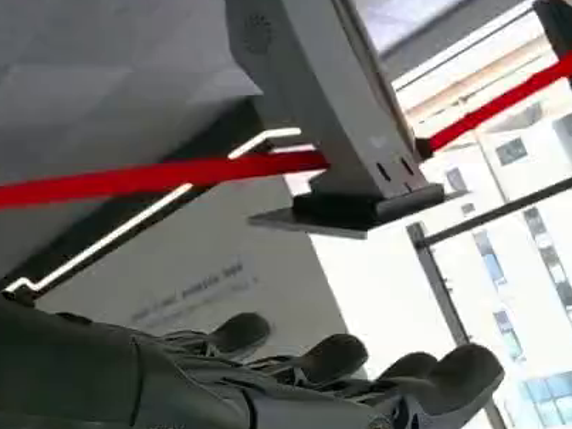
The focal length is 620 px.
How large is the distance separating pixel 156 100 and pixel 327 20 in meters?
1.686

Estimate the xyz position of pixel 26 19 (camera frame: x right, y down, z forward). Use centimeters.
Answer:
(-80.4, -60.9, 197.2)

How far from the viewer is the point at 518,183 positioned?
3.794 meters

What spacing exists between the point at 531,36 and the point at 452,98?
69.3 cm

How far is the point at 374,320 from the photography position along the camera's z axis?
11.599 feet

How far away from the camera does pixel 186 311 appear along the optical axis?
4.157 meters

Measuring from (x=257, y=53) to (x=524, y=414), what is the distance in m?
3.437

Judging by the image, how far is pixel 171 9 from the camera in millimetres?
2252

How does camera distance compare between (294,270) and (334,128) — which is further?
(294,270)

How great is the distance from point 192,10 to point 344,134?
1.249m

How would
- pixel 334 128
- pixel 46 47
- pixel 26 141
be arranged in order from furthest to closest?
pixel 26 141 → pixel 46 47 → pixel 334 128

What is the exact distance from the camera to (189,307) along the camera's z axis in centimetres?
412.6

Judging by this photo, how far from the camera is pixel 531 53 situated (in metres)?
3.773

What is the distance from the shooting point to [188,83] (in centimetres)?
297.0

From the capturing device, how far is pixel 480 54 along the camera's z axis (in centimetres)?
381.7

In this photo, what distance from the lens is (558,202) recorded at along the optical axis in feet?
11.913

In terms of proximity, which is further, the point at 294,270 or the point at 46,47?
the point at 294,270

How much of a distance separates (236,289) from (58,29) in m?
2.098

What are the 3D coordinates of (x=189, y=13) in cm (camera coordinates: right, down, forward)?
(-35.6, -75.2, 233.0)

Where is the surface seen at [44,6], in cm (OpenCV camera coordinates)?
(-73.8, -64.1, 194.5)

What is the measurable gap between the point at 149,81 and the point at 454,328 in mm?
2593

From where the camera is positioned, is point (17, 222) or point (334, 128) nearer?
point (334, 128)

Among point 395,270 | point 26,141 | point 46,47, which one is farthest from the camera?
point 395,270
